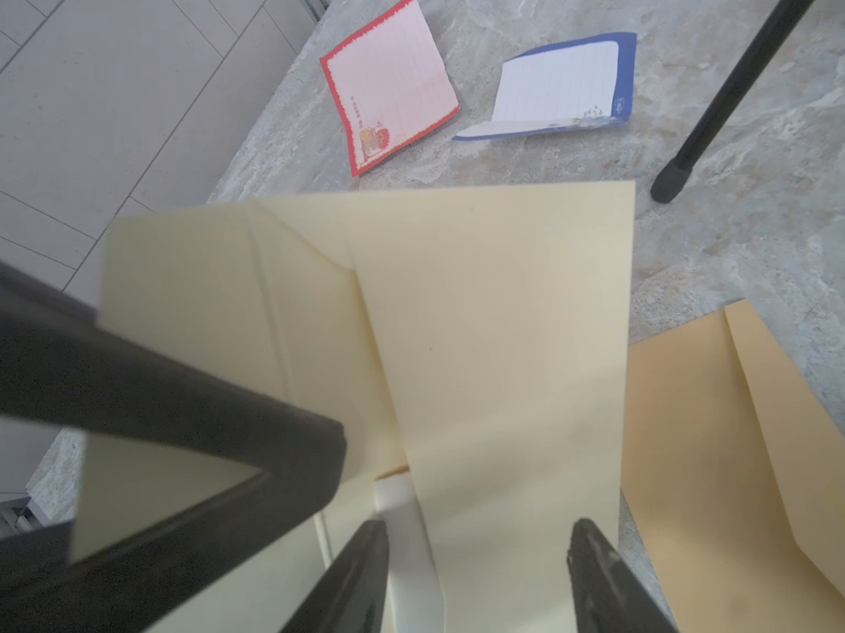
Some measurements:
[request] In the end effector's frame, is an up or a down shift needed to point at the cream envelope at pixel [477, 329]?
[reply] up
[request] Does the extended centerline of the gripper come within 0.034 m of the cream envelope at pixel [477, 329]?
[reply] no
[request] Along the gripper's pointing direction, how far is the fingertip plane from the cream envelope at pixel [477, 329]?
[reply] 1.9 cm
